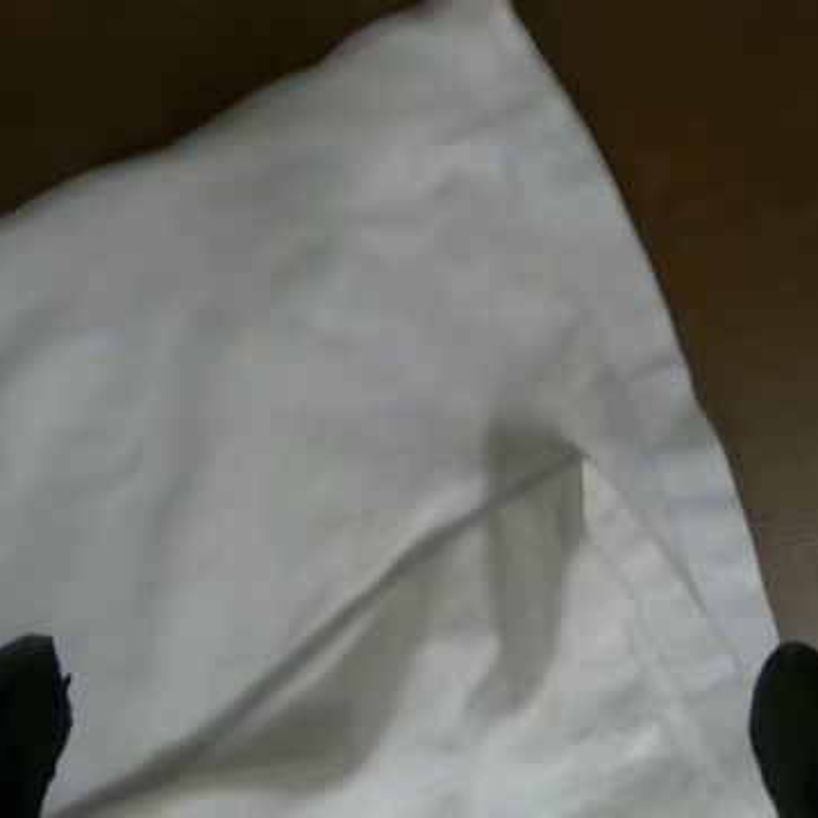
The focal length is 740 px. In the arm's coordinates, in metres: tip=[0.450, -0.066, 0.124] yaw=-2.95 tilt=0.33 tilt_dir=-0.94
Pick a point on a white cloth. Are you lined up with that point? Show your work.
White cloth: at (230, 428)
Spot straight below the gripper: (474, 463)
Error right in the image ≈ -0.079 m
Error up in the image ≈ 0.008 m
Image right, in the arm's axes = (cos(yaw), sin(yaw)) = (cos(-2.95), sin(-2.95)) = (-0.982, -0.190)
Image up, in the arm's axes = (-sin(yaw), cos(yaw)) = (0.190, -0.982)
Move = error right × image right + error up × image up = -0.079 × (-0.982, -0.190) + 0.008 × (0.190, -0.982) = (0.079, 0.007) m
Target = tip + move = (0.450, -0.066) + (0.079, 0.007) = (0.529, -0.059) m
Distance to move = √(0.079² + 0.007²) = 0.079 m
Lined up (within 0.02 m)? 0.079 ≥ 0.02, so no
